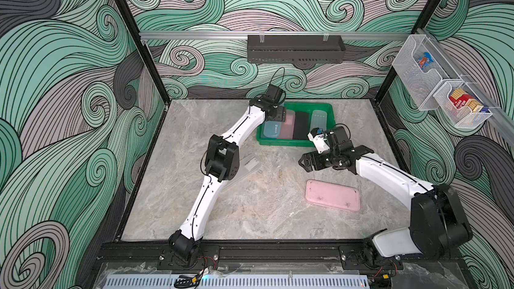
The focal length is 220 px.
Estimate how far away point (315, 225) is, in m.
0.820
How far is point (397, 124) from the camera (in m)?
1.113
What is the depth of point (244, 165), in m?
0.967
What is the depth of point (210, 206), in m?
0.671
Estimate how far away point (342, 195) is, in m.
0.863
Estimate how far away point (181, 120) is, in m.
1.145
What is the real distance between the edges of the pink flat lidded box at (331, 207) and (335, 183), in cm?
9.4
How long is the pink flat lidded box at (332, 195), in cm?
21.4
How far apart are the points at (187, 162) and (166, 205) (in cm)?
19.2
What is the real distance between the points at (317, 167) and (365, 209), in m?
0.282
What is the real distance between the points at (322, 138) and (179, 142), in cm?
67.0
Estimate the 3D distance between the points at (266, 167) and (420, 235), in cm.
60.5
